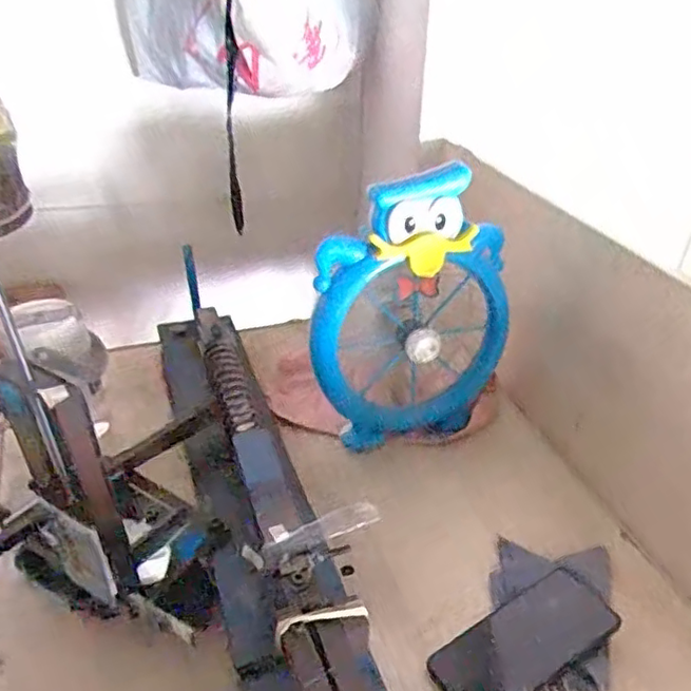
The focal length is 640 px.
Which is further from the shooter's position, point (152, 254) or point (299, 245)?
point (299, 245)

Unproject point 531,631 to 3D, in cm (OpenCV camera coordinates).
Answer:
(16.2, 25.0, 52.9)

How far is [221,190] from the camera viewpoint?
1.330 meters

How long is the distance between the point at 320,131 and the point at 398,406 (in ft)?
2.307

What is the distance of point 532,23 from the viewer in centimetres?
109.9

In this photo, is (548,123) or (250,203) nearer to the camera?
(548,123)

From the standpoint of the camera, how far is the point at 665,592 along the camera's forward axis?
58.7 centimetres

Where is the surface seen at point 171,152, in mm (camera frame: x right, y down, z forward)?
(-304, -338, 1232)

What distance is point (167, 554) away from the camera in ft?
1.712

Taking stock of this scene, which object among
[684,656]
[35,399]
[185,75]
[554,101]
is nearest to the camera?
[35,399]

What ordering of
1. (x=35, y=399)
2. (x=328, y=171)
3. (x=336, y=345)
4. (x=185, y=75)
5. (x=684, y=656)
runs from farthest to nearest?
1. (x=328, y=171)
2. (x=185, y=75)
3. (x=336, y=345)
4. (x=684, y=656)
5. (x=35, y=399)

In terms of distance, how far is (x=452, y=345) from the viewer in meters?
0.862

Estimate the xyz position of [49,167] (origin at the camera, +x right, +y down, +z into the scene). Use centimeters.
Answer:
(-29.7, -17.7, 71.2)

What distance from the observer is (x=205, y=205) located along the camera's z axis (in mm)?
1354

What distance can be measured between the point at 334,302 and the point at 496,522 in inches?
11.60

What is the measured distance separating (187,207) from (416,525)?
897mm

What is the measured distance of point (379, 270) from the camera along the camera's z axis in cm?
67.4

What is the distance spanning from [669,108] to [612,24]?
30.5cm

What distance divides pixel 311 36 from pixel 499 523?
68.4cm

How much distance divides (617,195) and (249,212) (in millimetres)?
853

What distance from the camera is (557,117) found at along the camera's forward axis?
1294 mm

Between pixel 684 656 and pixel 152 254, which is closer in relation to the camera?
pixel 684 656

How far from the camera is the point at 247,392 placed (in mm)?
686
